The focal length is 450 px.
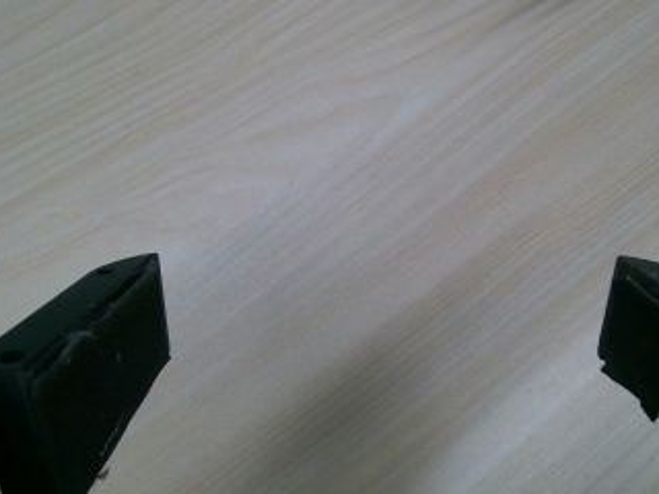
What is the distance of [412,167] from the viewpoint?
17.9 cm

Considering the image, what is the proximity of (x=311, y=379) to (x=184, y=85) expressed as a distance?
0.136 m

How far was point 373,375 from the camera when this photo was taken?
0.151 metres

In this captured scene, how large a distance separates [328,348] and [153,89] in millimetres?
135

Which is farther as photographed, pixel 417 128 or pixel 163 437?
pixel 417 128

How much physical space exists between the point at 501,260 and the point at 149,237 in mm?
133

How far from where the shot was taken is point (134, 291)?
0.078 m

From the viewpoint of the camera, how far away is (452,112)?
188 mm

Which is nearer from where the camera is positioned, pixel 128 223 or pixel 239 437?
pixel 239 437

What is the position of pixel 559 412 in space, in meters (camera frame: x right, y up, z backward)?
(0.076, -0.055, -0.145)

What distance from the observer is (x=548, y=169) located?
0.582 feet

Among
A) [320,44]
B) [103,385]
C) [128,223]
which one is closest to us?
[103,385]

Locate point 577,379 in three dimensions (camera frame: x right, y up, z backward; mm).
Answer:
(85, -45, -149)

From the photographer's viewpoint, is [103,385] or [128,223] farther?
[128,223]

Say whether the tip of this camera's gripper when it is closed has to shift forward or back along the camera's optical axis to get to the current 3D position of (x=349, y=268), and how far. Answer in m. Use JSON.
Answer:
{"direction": "forward", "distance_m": 0.052}

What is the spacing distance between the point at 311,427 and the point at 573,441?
0.085 metres

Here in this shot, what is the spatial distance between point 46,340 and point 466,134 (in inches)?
6.55

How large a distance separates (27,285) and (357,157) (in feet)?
0.436

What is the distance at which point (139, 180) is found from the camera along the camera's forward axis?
0.179 m

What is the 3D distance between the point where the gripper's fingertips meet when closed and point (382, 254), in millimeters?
54

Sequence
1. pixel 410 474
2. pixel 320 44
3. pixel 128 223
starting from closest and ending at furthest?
pixel 410 474
pixel 128 223
pixel 320 44

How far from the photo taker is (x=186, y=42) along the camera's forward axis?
7.99 inches

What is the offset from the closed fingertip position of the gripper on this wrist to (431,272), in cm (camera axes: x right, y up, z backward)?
(2.4, -0.3, -5.1)

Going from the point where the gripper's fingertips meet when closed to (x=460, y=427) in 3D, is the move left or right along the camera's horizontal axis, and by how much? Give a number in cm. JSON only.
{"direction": "right", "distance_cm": 3.0}

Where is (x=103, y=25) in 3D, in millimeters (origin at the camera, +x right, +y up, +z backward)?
(-104, 103, -207)

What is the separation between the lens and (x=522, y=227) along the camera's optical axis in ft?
0.554

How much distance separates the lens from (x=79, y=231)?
0.172 m
